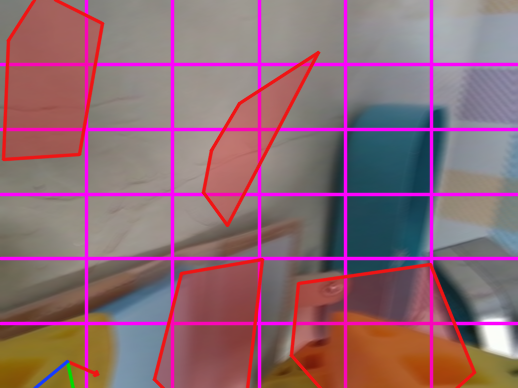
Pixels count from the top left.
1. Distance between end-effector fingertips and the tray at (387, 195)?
~164 mm
